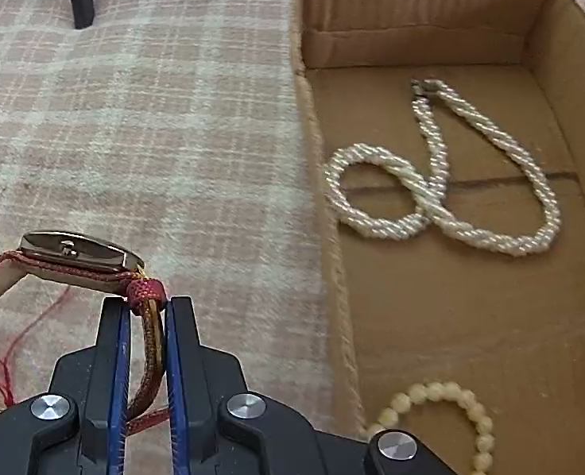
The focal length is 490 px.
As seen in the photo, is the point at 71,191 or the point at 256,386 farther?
the point at 71,191

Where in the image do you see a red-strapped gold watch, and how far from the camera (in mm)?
(78, 255), 116 mm

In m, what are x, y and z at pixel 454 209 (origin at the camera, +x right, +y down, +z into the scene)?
(0.079, -0.012, 0.229)

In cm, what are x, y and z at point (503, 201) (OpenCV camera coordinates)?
(10.9, -1.5, 23.3)

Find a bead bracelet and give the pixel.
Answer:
(471,408)

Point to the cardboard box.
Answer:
[316,104]

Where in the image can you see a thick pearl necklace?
(443, 175)

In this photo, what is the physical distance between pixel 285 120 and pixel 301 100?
0.068m

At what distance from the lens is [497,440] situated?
0.611 ft

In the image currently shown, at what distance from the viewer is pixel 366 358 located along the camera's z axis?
0.651 feet

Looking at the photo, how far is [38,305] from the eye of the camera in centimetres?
19.9

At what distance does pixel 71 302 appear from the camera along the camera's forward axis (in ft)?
0.660

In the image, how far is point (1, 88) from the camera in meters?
0.250

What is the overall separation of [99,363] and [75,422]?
1.7 centimetres

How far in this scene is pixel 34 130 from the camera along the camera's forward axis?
23.7 centimetres

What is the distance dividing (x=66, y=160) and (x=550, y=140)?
0.267m

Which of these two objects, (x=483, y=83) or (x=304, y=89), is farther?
(x=483, y=83)

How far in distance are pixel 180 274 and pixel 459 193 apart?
138 millimetres

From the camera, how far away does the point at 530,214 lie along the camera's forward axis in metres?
0.231

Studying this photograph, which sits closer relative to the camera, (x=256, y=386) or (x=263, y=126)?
(x=256, y=386)

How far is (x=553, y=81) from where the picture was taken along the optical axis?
25.1 centimetres
